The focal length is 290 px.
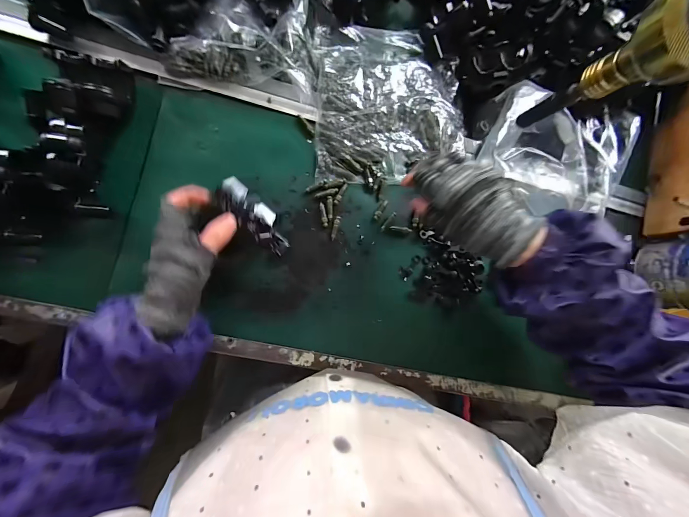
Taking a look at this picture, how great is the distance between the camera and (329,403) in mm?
259

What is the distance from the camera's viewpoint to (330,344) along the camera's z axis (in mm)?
348

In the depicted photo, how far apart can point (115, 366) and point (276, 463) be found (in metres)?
0.143

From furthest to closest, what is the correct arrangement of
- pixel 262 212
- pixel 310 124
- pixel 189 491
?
pixel 310 124, pixel 262 212, pixel 189 491

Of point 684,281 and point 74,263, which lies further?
point 684,281

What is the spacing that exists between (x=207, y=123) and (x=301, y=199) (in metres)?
0.139

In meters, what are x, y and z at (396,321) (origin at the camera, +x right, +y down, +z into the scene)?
(0.065, 0.079, 0.364)

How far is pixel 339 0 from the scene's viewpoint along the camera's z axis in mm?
343

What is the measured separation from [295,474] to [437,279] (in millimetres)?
253

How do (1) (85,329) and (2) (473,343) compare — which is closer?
(1) (85,329)

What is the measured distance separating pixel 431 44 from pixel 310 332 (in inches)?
15.44

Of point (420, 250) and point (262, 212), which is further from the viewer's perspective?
point (420, 250)

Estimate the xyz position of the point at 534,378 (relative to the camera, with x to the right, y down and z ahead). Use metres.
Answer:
(0.243, 0.153, 0.374)

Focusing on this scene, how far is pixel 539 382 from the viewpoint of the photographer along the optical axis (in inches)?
14.54

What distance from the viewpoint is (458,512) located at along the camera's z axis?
0.574 ft

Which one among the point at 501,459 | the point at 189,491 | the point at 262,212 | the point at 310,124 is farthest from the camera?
the point at 310,124

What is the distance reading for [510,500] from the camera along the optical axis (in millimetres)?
194

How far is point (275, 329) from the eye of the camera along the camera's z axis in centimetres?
33.8

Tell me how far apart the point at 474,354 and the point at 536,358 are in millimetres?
75

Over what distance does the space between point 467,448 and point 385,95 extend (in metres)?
0.371

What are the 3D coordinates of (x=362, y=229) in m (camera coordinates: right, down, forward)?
(0.023, -0.036, 0.361)

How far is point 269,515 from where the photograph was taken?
0.587ft

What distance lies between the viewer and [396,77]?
0.359 m
